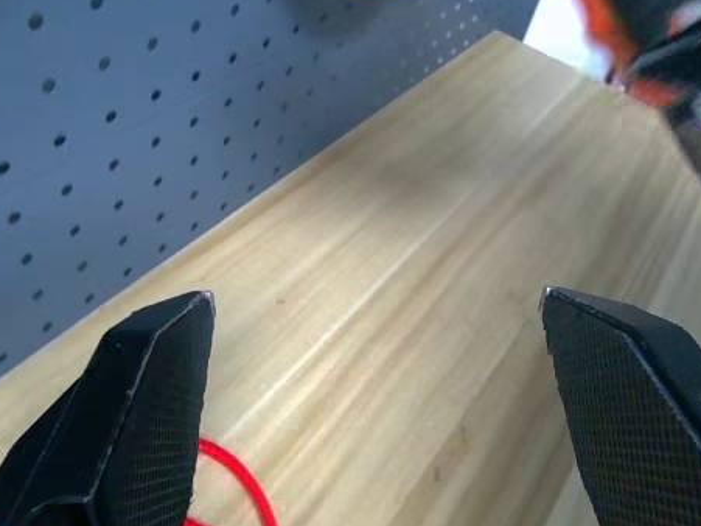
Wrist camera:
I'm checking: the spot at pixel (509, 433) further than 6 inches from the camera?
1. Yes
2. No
1
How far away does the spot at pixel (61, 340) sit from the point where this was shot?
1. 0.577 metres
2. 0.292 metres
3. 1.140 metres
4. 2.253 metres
2
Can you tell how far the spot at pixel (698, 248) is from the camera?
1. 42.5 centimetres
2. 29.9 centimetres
1
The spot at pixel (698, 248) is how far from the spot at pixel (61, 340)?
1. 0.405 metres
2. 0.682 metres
1
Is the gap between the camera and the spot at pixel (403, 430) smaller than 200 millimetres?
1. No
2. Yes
1
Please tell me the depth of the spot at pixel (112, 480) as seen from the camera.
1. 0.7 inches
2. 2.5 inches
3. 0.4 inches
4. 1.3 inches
2
